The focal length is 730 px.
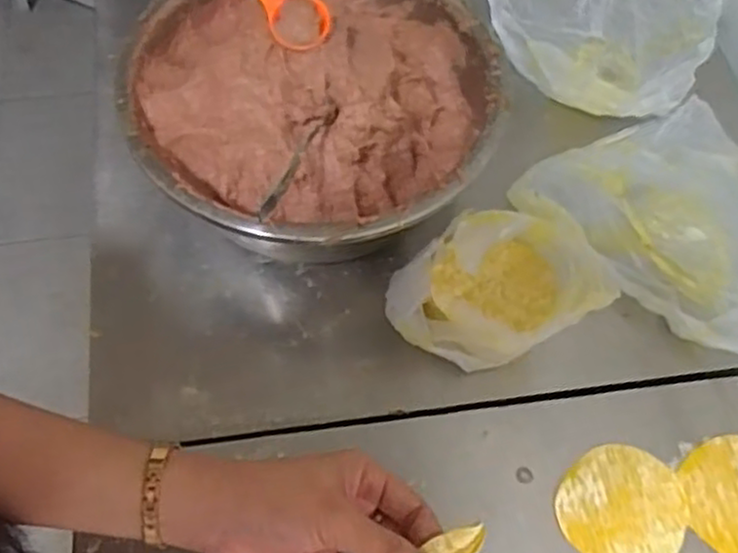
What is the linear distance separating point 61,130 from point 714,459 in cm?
145.8

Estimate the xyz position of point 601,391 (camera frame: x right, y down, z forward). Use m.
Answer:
(0.170, 0.084, 0.561)

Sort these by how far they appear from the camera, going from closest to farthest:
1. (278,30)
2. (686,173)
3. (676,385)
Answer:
(278,30) → (676,385) → (686,173)

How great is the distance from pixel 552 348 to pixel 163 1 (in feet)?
1.345

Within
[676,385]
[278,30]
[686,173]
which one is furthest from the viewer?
[686,173]

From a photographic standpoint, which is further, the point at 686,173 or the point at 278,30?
the point at 686,173

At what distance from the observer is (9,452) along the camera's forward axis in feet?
1.137

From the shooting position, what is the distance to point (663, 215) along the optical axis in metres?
0.631

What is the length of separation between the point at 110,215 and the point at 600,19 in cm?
50.1

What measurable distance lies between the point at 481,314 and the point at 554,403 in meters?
0.092

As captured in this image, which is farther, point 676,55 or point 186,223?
point 676,55

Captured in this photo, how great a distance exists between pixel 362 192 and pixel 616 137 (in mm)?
252

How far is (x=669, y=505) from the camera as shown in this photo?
1.726 ft

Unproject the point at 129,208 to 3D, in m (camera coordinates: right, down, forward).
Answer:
(-0.208, -0.059, 0.608)

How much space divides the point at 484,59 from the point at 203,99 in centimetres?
22.0

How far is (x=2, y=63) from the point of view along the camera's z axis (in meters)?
1.593

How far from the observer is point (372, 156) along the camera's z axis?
0.551 meters

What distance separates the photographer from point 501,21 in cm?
68.7

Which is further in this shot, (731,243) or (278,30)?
(731,243)

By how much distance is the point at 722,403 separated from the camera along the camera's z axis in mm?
559

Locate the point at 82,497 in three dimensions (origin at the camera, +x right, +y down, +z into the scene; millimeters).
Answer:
(-143, 110, 356)

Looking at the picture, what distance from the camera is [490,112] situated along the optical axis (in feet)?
1.755

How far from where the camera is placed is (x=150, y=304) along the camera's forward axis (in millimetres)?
576
